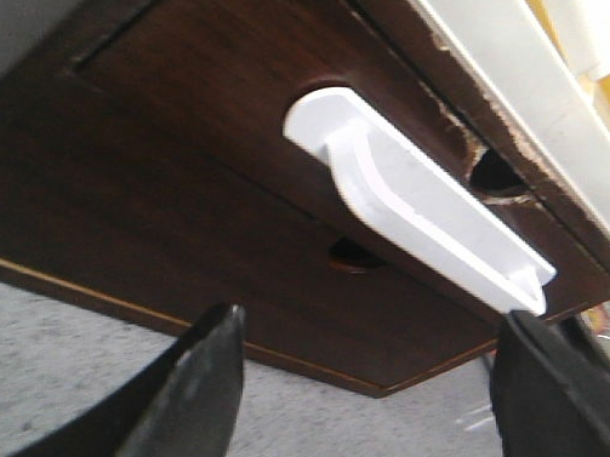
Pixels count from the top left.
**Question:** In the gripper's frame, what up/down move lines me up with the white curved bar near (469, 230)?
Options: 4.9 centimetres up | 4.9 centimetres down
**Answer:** 4.9 centimetres down

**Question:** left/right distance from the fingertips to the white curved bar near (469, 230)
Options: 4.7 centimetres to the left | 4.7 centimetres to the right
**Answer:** 4.7 centimetres to the right

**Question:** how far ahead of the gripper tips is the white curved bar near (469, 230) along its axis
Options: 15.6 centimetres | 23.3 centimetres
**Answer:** 15.6 centimetres

